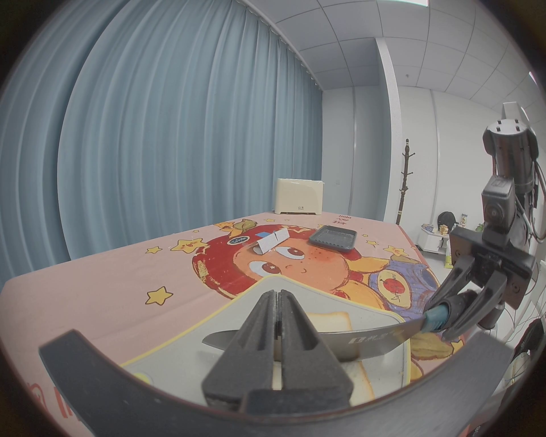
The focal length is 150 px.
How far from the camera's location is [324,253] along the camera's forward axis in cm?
30.1

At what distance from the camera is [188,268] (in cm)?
22.1

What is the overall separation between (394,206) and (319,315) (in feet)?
5.621

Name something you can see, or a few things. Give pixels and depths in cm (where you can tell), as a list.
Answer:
- dark square tray (332, 237): 37.9 cm
- knife (364, 341)

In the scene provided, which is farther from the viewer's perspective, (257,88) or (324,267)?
(257,88)

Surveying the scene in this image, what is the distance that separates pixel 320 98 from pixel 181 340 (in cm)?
344.9

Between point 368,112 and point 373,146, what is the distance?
667 millimetres

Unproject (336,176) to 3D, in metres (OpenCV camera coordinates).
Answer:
(1.216, -0.792, 2.626)

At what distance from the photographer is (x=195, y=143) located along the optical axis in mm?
808

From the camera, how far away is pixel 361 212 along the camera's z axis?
8.084ft

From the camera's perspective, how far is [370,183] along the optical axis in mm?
2283

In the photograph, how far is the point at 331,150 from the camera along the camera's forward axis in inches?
101.50

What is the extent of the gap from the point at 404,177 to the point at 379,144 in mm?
745

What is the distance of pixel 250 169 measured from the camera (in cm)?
123.9

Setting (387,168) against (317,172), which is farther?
(317,172)

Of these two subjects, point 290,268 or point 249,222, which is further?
point 249,222

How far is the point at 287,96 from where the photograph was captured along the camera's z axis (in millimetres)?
1448

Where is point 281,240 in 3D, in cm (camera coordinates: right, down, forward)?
(2.1, 5.4, 34.9)
